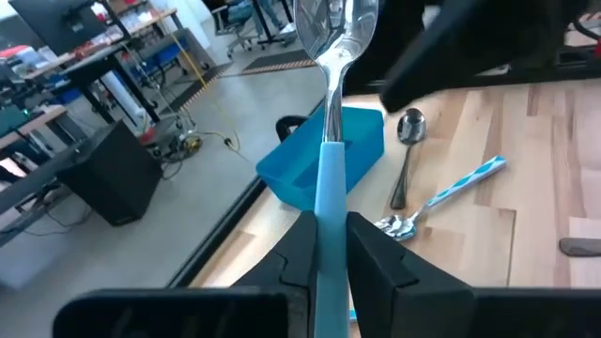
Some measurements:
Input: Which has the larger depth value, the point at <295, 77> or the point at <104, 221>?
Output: the point at <295, 77>
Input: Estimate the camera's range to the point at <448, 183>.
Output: 0.39 metres
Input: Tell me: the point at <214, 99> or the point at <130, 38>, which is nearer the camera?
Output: the point at <130, 38>
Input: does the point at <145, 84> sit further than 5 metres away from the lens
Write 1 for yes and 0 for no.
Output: 0
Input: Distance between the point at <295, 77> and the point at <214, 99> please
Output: 1.05 metres
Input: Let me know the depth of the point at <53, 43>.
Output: 2.29 metres
